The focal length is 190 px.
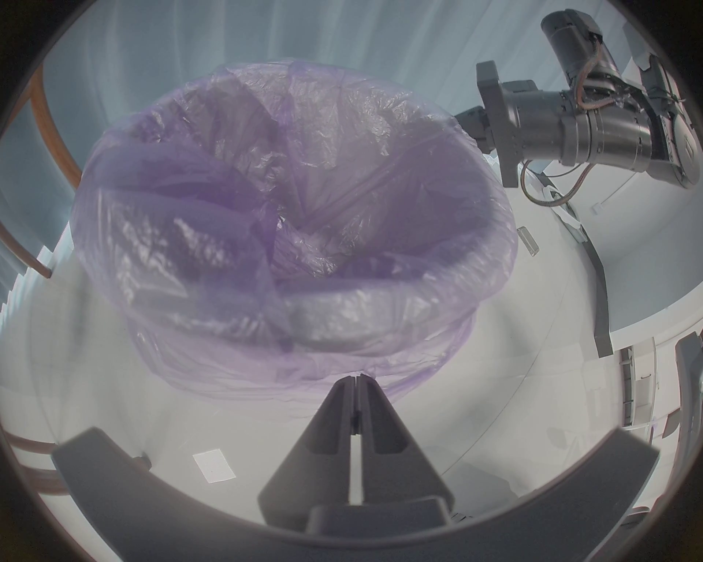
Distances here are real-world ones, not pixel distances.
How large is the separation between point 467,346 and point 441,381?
84mm

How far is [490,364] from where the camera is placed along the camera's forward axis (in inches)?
11.51

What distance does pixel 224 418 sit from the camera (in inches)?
7.14

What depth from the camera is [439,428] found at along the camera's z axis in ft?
0.750

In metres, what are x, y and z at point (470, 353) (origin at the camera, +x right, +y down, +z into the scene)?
(0.213, 0.129, 0.293)

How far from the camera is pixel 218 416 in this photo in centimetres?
18.0

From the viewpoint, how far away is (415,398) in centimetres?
24.4

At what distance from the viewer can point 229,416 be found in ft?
0.605

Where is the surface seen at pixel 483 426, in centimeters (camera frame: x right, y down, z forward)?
(23.2, 25.7, 23.9)

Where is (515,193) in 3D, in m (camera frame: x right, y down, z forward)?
(0.772, -0.413, 0.664)

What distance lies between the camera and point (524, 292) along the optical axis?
1.329 ft

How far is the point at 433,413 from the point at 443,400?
2.7 cm

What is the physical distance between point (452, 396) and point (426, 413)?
5.6 centimetres

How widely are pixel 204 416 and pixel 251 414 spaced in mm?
67

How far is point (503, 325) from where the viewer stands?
1.109ft

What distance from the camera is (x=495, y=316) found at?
342mm

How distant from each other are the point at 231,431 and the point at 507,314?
0.553 metres
